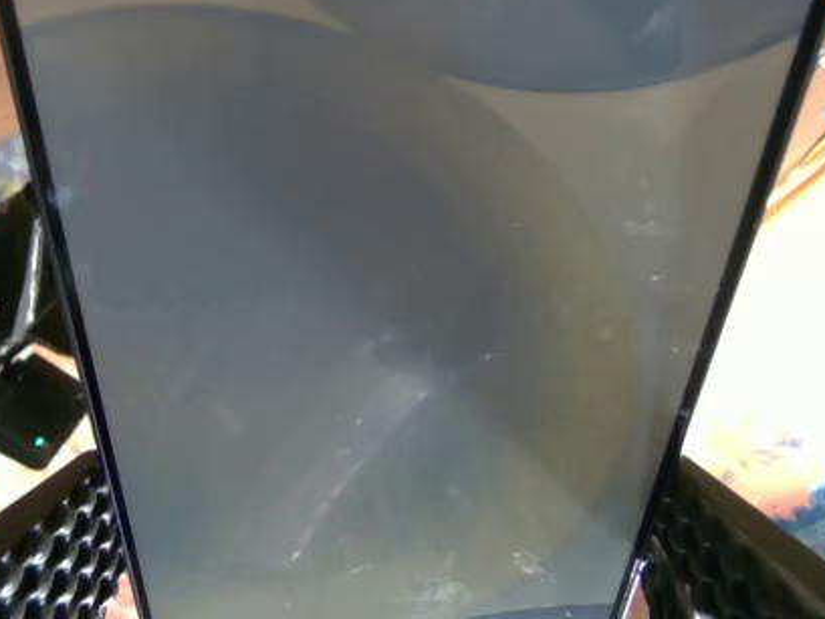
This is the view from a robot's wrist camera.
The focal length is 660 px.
How much lateral travel brings the tool tip in line with the phone? Answer in cm.
Best guess: 0.5cm to the right.
Should the arm shift up or down, in the image from its camera, to be aimed at the phone?
Nudge it up.
From the camera, how far is the phone? Answer in cm.
Close to 6.0cm.
